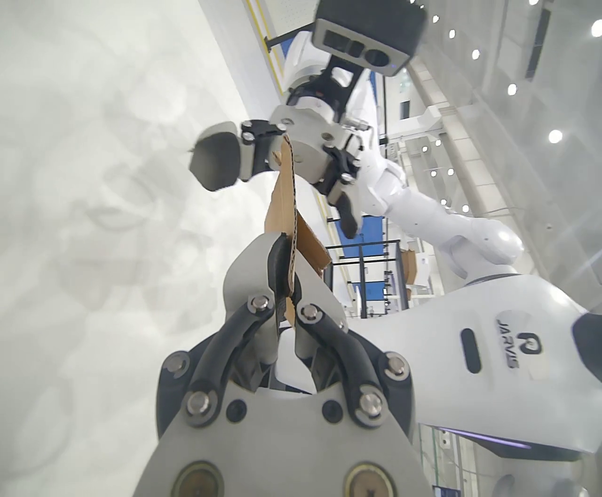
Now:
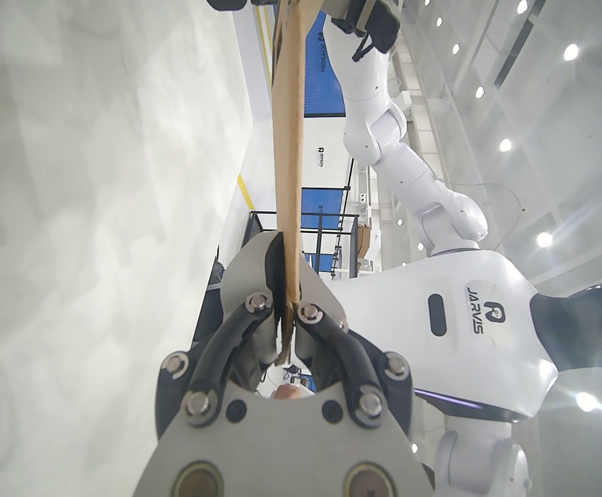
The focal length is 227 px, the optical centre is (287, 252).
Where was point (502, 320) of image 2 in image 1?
[538, 351]
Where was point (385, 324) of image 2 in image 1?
[420, 362]
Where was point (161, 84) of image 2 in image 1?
[197, 192]
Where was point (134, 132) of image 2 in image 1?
[181, 233]
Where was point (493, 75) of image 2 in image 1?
[522, 70]
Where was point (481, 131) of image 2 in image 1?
[524, 127]
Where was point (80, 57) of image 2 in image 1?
[140, 198]
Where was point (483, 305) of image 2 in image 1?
[516, 337]
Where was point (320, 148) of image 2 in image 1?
hidden
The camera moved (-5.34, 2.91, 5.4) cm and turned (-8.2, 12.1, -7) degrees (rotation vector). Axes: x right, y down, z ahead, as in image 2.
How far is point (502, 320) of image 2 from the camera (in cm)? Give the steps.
In image 1: (538, 351)
Lens distortion: too large to triangulate
Estimated depth ≈ 32.1 cm
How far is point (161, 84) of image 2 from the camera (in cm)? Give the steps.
In image 1: (197, 192)
Lens distortion: too large to triangulate
Estimated depth ≈ 25.0 cm
